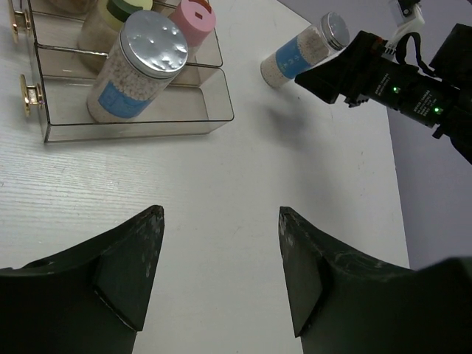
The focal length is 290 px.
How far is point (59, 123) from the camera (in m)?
0.32
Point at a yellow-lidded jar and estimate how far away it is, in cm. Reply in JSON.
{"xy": [104, 22], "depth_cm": 29.6}
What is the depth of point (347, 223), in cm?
61.4
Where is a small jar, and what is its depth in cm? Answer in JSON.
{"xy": [148, 54], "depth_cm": 23.6}
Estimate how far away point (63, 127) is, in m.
0.28
